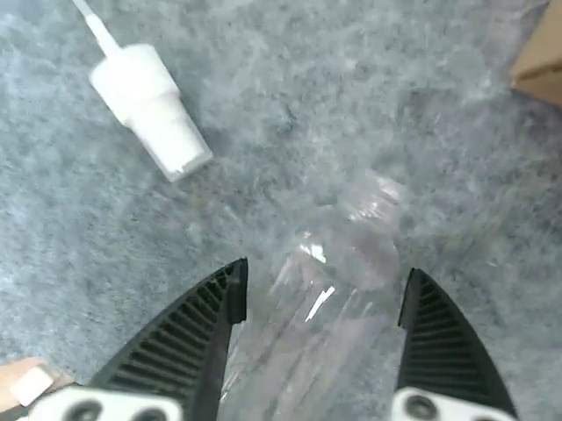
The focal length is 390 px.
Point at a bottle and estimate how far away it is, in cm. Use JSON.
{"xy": [317, 319], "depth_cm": 14.8}
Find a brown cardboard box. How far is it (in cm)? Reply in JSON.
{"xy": [537, 67], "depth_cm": 10.5}
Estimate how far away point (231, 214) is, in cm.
14.6
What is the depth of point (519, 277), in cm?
13.5
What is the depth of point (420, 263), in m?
0.14
